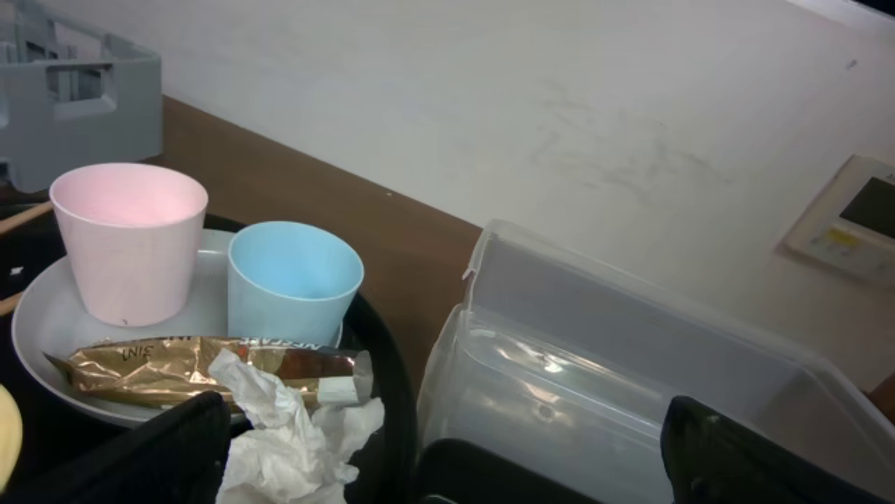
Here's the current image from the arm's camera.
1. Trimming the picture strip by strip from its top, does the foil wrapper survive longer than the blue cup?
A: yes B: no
A: yes
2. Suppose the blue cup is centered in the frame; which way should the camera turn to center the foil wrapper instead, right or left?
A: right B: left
B: left
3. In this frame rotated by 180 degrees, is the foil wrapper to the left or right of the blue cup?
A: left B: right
B: right
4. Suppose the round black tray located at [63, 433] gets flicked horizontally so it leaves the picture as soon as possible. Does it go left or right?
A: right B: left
B: left
